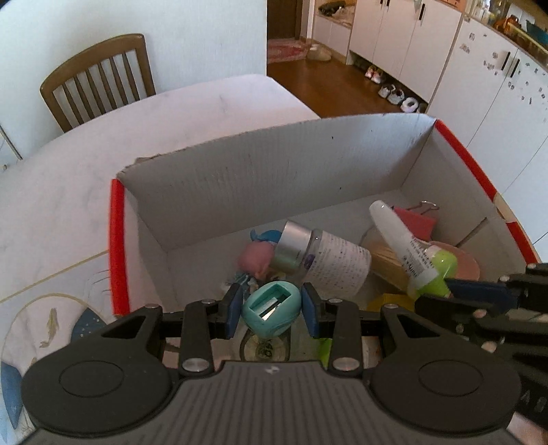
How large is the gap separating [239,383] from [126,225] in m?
0.121

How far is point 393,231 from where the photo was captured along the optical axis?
0.508 feet

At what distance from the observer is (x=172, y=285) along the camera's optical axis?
21.2 cm

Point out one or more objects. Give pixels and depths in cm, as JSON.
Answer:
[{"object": "open cardboard box", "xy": [274, 178], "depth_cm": 20.2}, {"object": "white table", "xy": [86, 171], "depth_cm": 29.3}, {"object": "teal pencil sharpener", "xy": [272, 308], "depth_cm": 13.3}]

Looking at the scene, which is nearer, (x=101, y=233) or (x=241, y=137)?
(x=241, y=137)

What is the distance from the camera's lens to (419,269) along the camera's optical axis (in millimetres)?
137

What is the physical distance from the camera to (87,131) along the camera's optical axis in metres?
0.340

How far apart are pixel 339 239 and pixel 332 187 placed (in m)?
0.075

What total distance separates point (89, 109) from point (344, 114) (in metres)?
1.527

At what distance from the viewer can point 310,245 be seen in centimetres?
17.0

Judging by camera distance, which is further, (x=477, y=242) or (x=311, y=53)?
(x=311, y=53)

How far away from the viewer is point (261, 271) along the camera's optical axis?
0.649 feet

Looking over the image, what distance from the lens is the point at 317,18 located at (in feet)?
6.555

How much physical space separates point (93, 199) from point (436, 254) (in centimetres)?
36.7

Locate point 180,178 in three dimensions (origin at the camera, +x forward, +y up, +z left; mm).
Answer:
(167, 34, 62)

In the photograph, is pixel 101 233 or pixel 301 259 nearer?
pixel 301 259

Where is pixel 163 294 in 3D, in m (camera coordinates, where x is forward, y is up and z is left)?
(0.173, -0.049, 0.079)

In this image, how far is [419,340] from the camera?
6.4 cm
